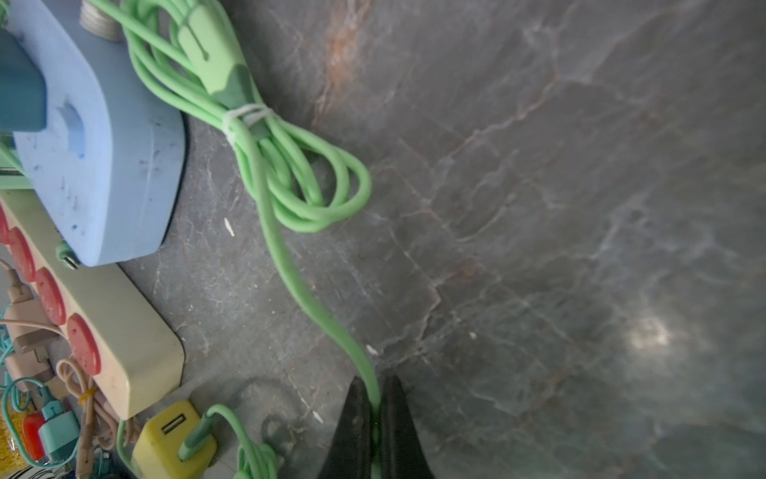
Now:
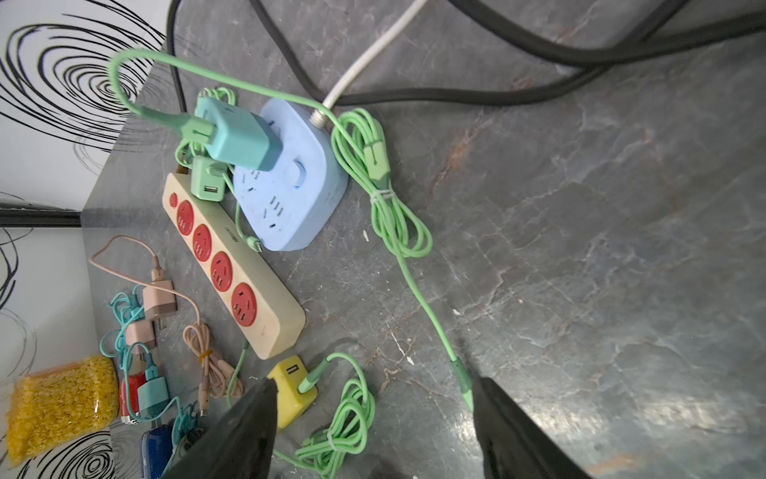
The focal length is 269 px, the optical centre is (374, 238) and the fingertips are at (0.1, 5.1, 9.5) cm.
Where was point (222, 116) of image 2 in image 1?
out of view
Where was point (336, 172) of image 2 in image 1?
[148, 118]
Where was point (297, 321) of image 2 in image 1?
[167, 358]
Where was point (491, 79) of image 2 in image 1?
out of view
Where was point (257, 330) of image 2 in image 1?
[106, 381]
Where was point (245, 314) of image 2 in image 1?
[87, 360]
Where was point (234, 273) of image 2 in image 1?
[64, 298]
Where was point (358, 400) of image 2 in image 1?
[248, 473]
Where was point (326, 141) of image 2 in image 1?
[120, 61]
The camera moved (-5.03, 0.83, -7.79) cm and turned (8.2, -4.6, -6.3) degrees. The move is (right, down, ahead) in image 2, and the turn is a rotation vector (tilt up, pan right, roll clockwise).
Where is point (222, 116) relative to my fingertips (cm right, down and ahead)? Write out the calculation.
Same point in image 1: out of view, so can't triangulate
Depth ~ 17.7 cm
Right of the camera ~ -10.0 cm
Down from the camera ~ -7.5 cm
Offset = (right, down, depth) - fingertips = (-10.0, -7.5, 17.7) - (0.1, 5.1, 9.5) = (-10.1, -12.6, 8.2) cm
Between the fingers? no
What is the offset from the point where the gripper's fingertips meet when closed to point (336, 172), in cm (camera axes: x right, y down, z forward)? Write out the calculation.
Same point in image 1: (148, 118)
Lens distortion: small
Without the rotation = (148, 118) rotated by (-8.2, 4.6, 6.3) degrees = (204, 147)
Shift in x = 204 - 336 = -132 px
Pixels from centre = 204 - 374 = -170 px
Depth = (focal length * move right - pixels from centre * move ahead) / shift = (269 * (-5.03) - (-170) * (-7.79)) / (-132) = (-1353.07 - 1324.3) / (-132) = -2677.37 / (-132) = 20.3 cm
Right of the camera ~ -2.8 cm
Down from the camera ~ -4.6 cm
Offset = (right, down, depth) - fingertips = (-2.8, -4.6, 20.3) - (0.1, 5.1, 9.5) = (-2.9, -9.7, 10.8) cm
Between the fingers? no
